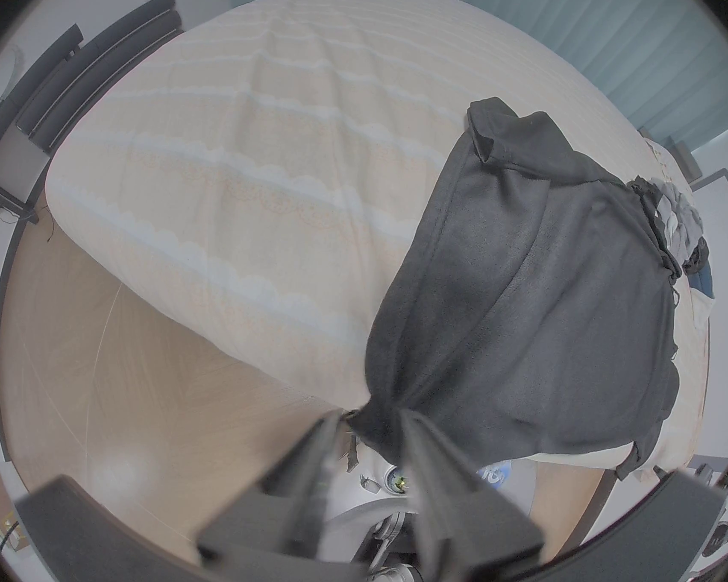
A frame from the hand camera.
proximity winner point (x=378, y=188) vs point (x=193, y=358) = Point (x=378, y=188)
point (x=391, y=335) observed depth = 11.9 centimeters
camera-to-point (x=175, y=290) distance = 12.0 centimeters
lens-to-point (x=383, y=343) distance = 11.9 centimeters
point (x=287, y=285) depth from viewpoint = 12.6 centimeters
estimated 3D distance, point (x=391, y=335) to point (x=287, y=285) = 6.6 centimeters
depth of point (x=191, y=464) = 42.8 centimeters
